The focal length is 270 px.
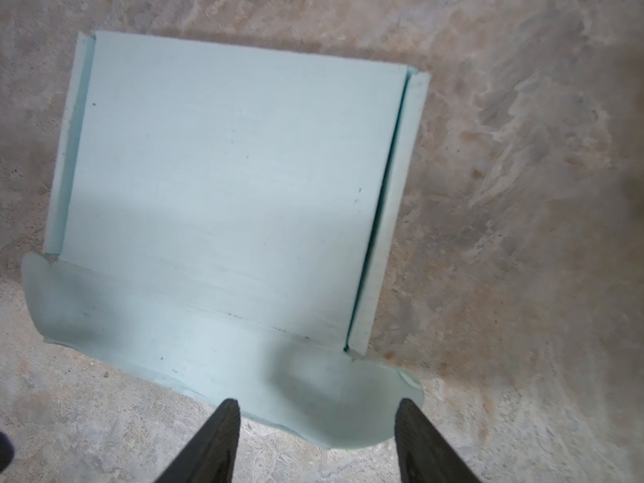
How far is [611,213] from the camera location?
5.04 inches

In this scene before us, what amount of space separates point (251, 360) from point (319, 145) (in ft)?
0.28

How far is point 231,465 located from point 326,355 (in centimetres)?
4.5

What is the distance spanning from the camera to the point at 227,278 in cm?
11.1

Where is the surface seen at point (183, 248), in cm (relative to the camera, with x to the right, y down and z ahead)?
(-6.0, 0.3, 11.5)

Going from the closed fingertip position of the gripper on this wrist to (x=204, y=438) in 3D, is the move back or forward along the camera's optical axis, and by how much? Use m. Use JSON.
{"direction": "back", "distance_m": 0.021}

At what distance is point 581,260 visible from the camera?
5.07 inches

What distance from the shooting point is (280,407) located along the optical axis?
10.6 cm

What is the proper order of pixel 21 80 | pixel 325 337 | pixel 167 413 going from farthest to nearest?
pixel 21 80, pixel 167 413, pixel 325 337

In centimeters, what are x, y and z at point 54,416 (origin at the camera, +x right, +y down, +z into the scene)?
(-18.1, 11.0, 16.9)

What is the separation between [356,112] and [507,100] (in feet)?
0.27

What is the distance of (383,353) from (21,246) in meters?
0.25

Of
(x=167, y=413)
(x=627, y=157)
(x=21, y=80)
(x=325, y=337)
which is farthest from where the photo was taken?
(x=21, y=80)

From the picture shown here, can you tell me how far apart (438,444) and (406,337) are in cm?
7.0

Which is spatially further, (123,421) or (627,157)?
(123,421)

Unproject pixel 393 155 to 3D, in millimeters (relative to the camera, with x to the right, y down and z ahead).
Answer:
(26, -29, 103)

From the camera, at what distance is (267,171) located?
11.1cm

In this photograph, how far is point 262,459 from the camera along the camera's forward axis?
0.14 m

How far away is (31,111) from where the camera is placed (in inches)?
7.20

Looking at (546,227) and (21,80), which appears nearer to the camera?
(546,227)

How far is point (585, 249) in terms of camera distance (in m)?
0.13

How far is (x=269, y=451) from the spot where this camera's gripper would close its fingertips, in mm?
81

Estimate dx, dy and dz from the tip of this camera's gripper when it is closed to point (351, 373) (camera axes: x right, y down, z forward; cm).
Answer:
(1.6, -0.9, 1.2)

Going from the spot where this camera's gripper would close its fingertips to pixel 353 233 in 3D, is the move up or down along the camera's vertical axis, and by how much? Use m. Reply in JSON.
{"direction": "up", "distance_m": 0.059}

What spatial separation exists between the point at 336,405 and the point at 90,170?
14.6 centimetres

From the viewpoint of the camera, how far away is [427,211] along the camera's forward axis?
14.0 cm
